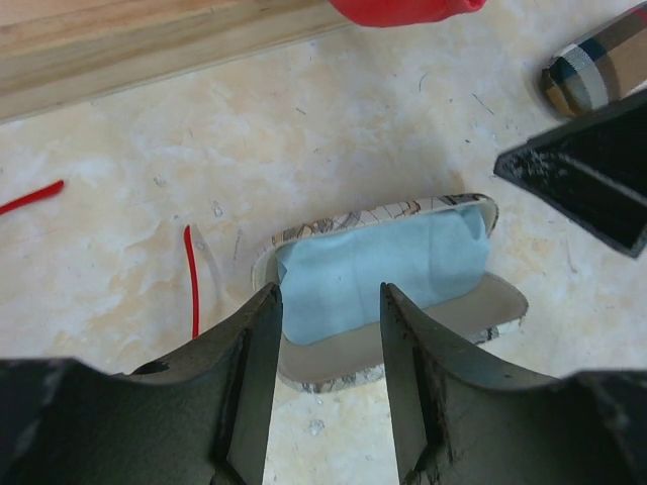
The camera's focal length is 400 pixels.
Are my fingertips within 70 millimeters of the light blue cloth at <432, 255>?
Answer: No.
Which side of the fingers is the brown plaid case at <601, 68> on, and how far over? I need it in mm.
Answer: Right: 213 millimeters.
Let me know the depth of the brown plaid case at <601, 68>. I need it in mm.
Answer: 310 millimeters.
